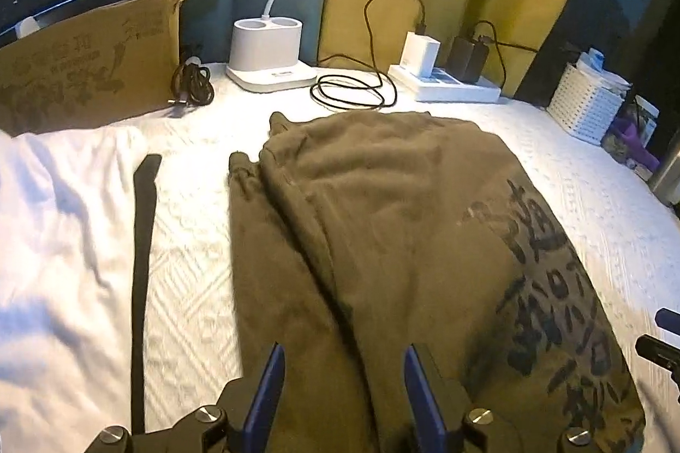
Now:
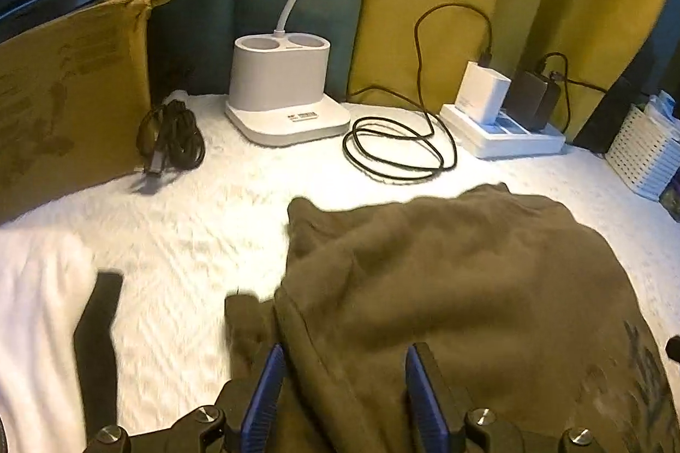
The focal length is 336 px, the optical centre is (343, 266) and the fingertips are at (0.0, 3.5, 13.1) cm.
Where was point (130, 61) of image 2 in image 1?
[168, 32]
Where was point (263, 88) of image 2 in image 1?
[254, 55]
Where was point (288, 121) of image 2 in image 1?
[272, 77]
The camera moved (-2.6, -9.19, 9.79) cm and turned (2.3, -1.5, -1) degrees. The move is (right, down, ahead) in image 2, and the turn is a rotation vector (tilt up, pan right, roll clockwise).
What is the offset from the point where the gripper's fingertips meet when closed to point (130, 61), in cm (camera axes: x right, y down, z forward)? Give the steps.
Same point in image 1: (168, 32)
Lens distortion: too large to triangulate
Estimated depth ~ 14.4 cm
Right of the camera ~ -13.0 cm
Down from the camera ~ -12.5 cm
Offset = (right, down, depth) - fingertips = (-13.0, -12.5, 14.4) - (0.0, 3.5, 13.1) = (-13.0, -16.0, 1.3) cm
Would closing now pinch that exact spot? no
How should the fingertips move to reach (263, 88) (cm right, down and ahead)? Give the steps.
Same point in image 1: (254, 55)
Lens distortion: too large to triangulate
Estimated depth ~ 25.2 cm
Right of the camera ~ -6.8 cm
Down from the camera ~ -15.3 cm
Offset = (right, down, depth) - fingertips = (-6.8, -15.3, 25.2) - (0.0, 3.5, 13.1) = (-6.8, -18.8, 12.1) cm
Would closing now pinch that exact spot? no
